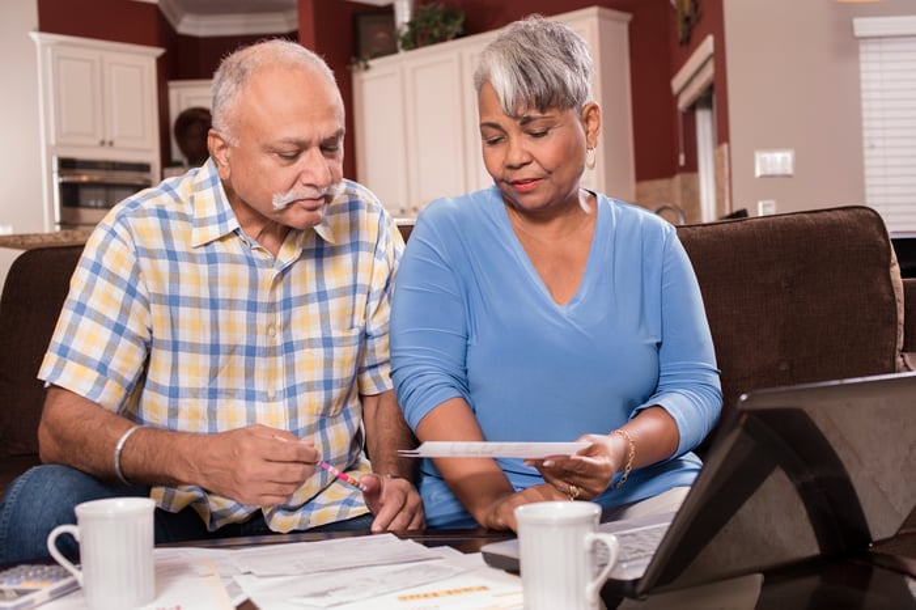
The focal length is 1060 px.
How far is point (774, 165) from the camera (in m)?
5.039
